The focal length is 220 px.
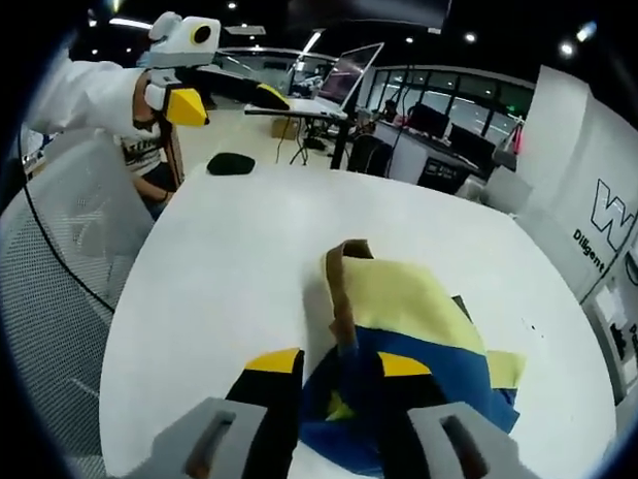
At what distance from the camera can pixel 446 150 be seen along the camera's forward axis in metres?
2.08

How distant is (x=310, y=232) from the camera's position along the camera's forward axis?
11.58 inches

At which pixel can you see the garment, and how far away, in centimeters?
(399, 305), 13.8 centimeters

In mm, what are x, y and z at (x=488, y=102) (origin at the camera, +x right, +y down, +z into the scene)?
(2851, -2454, 2324)

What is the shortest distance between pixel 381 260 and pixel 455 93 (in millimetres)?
4871

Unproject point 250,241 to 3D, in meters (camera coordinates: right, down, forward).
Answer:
(-0.084, 0.001, 0.259)

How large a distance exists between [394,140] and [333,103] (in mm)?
2025

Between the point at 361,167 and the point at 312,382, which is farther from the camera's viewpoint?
the point at 361,167

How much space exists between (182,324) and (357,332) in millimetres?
150

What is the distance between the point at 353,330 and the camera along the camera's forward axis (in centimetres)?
13.0

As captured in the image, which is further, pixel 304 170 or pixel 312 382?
pixel 304 170

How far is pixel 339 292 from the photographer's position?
0.503 ft

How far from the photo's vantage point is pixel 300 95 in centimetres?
376.2

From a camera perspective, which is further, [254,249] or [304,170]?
[304,170]

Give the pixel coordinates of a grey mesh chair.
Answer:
(59, 254)

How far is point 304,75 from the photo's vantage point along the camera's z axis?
14.759ft

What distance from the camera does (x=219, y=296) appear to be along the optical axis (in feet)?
0.62

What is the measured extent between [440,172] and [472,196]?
424 mm

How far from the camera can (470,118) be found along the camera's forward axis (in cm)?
276.8
